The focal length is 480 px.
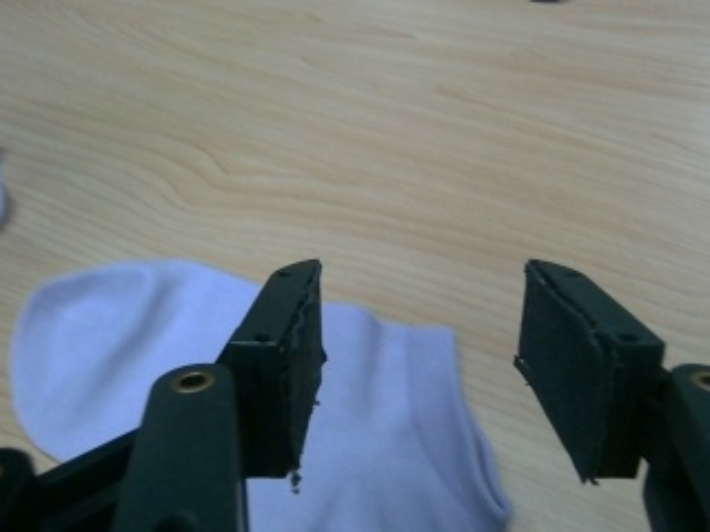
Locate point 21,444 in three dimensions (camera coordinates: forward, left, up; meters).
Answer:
(0.163, 0.109, -0.058)

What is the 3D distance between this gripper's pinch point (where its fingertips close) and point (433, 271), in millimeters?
82

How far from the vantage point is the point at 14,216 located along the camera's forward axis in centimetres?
23.5

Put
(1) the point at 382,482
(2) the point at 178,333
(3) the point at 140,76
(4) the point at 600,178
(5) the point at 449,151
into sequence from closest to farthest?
(1) the point at 382,482 < (2) the point at 178,333 < (4) the point at 600,178 < (5) the point at 449,151 < (3) the point at 140,76

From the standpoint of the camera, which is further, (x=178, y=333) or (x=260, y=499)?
(x=178, y=333)

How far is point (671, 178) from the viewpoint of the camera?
212mm

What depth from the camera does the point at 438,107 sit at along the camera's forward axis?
261 millimetres

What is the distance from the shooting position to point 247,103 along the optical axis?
0.28 meters

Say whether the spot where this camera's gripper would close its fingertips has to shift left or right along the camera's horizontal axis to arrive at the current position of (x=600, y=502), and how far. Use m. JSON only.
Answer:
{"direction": "right", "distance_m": 0.055}

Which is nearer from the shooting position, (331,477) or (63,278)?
(331,477)

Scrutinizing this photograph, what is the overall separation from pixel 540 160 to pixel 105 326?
0.20 meters

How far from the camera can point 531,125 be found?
0.24m

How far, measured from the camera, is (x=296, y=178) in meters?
0.23

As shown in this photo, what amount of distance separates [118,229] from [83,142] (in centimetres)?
7.9

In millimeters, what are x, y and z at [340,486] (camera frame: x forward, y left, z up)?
(141, 4, -64)

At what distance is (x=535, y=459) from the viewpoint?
14.4 cm

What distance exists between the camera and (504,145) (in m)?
0.24

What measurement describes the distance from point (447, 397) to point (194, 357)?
0.09 meters

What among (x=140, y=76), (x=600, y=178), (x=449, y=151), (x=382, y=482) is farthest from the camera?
(x=140, y=76)

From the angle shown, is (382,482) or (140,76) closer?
(382,482)

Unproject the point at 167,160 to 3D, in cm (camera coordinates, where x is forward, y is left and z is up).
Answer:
(25.2, 9.5, 5.4)

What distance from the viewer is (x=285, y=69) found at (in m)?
0.30

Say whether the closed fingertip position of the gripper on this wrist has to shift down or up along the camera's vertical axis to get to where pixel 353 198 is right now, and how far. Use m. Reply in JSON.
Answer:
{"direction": "up", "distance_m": 0.037}

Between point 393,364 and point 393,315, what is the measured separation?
0.02m

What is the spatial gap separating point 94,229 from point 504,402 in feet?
0.62

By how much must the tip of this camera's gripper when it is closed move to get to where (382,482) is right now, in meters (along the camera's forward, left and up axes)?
(0.028, 0.007, -0.057)
